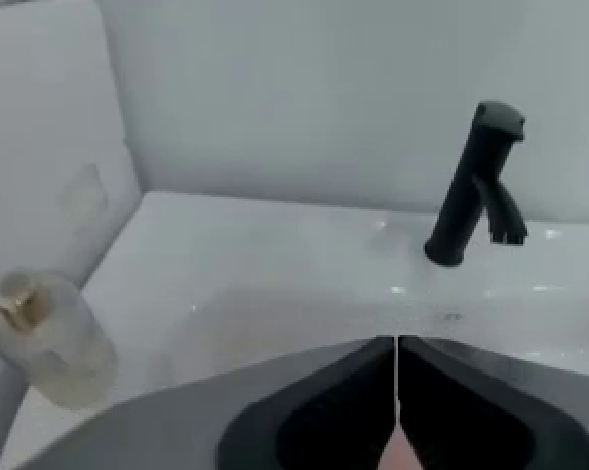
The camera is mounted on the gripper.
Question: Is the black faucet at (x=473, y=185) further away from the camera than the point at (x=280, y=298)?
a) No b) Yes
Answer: a)

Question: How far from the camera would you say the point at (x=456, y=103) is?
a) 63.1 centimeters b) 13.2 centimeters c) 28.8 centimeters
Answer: c)

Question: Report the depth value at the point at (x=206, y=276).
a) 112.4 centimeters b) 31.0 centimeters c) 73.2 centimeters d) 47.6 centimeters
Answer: b)

